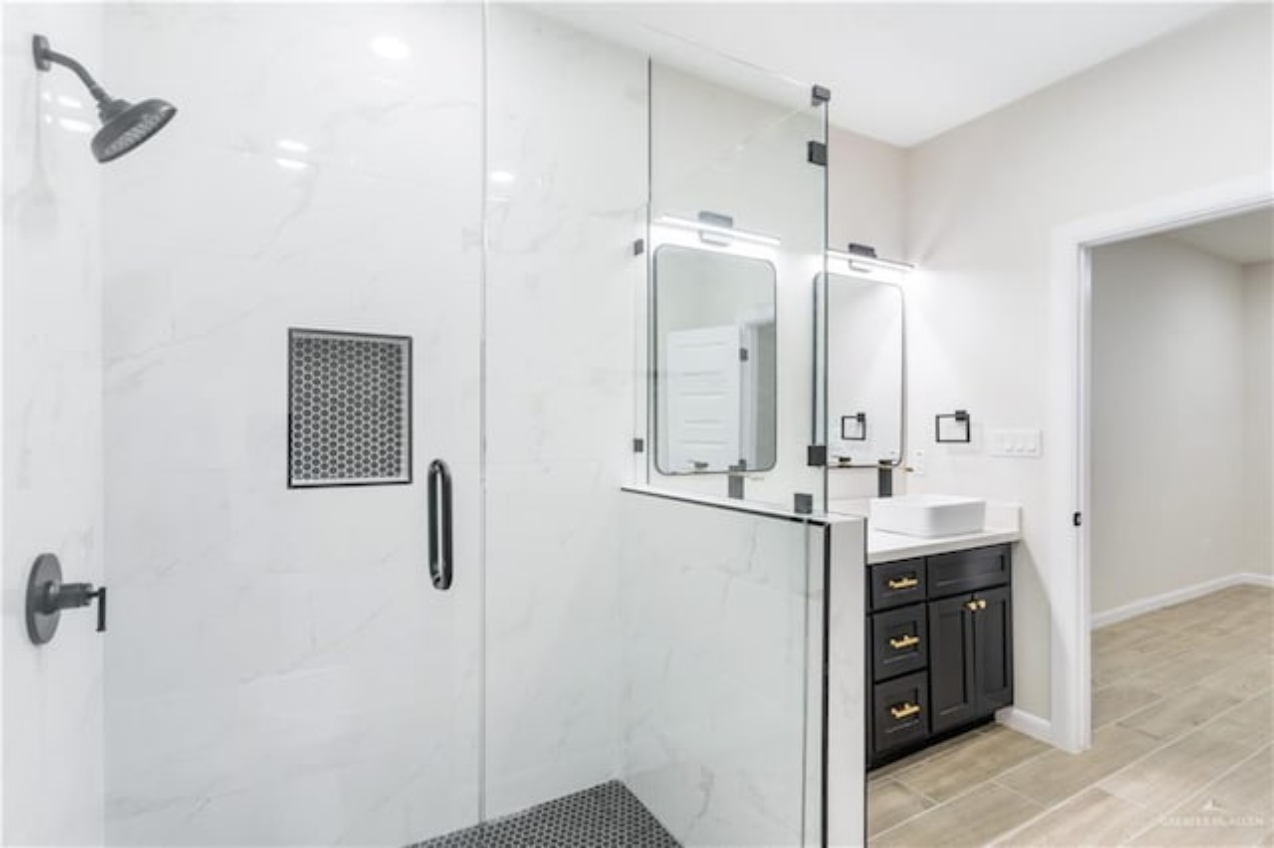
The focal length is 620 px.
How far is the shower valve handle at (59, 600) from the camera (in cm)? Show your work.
Endpoints: (45, 552), (45, 644)
Actual span ≈ 14.7 cm
Span in the image = 644 - 552 = 92 px
Depth = focal length × actual span / span in the image = 620 × 14.7 / 92 = 99.1 cm
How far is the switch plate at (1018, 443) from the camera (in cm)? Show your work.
Endpoints: (988, 443), (1041, 443)
Actual span ≈ 22.7 cm
Span in the image = 1041 - 988 = 53 px
Depth = focal length × actual span / span in the image = 620 × 22.7 / 53 = 265.5 cm
